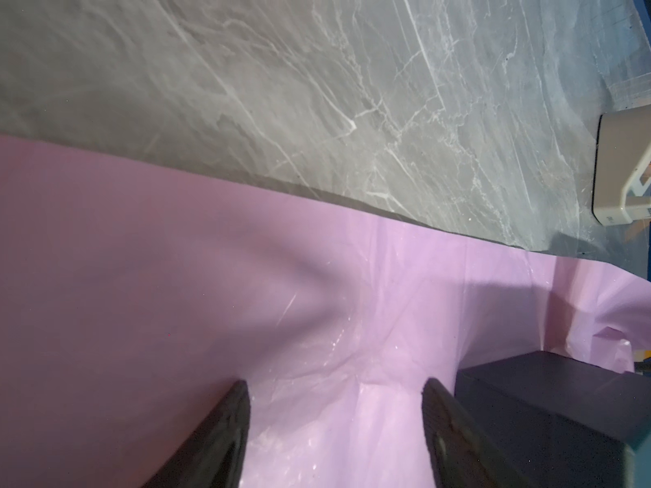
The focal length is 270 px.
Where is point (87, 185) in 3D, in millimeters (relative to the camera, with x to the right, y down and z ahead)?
(-64, -15, 77)

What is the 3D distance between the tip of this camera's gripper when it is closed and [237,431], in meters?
0.032

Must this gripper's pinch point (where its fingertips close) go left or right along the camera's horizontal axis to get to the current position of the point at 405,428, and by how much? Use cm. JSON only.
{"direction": "right", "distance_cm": 3.9}

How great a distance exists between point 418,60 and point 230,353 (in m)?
0.159

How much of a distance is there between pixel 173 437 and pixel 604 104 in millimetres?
499

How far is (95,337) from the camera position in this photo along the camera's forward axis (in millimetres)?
79

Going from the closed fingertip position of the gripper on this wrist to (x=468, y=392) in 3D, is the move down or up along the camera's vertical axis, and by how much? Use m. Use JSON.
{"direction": "down", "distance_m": 0.032}

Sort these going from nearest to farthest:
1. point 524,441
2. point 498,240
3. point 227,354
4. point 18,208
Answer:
point 18,208, point 227,354, point 524,441, point 498,240

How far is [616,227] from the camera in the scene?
0.352m

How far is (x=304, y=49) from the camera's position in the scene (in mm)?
109

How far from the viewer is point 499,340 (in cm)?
19.3

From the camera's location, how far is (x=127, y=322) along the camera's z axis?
8.2 cm

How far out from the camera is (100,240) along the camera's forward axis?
0.078 metres

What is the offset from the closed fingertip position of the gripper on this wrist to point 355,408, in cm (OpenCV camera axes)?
(1.1, 2.1, 3.1)

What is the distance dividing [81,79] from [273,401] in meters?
0.112

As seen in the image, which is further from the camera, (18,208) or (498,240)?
(498,240)

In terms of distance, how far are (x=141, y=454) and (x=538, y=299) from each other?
0.276 metres

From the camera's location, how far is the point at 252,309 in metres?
0.100

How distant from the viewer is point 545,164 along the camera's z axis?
230 millimetres

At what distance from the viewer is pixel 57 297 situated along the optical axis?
0.074m

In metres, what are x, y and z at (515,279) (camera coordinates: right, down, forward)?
(0.146, 0.025, 0.203)

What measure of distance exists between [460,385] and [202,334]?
15.0 cm

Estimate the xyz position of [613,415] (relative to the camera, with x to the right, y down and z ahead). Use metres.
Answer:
(0.135, 0.075, 0.123)

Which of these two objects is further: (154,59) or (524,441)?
(524,441)

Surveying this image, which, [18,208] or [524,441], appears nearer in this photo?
[18,208]

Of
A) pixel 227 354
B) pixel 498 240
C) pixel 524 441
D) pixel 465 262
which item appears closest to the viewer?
pixel 227 354

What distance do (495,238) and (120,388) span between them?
0.213 meters
